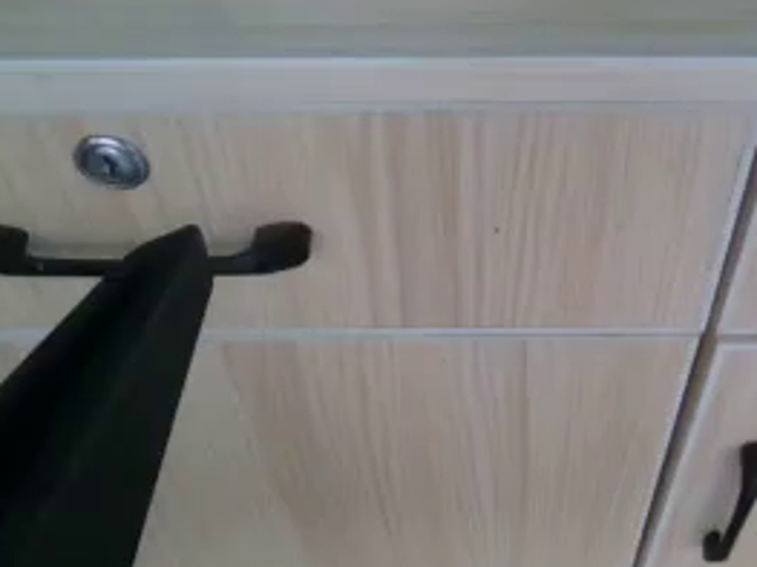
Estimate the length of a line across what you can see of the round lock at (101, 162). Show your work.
Physical span: about 2.6 cm
Opposite edges: (73, 162), (148, 162)
Span in the image = 148 - 73 = 75 px
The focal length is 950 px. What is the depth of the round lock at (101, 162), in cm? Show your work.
Depth = focal length * physical span / span in the image = 950 * 2.6 / 75 = 32.9 cm
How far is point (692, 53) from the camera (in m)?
0.305
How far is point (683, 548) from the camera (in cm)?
68.6
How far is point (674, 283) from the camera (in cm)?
41.9
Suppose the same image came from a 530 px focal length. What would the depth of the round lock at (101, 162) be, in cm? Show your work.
Depth = focal length * physical span / span in the image = 530 * 2.6 / 75 = 18.4 cm
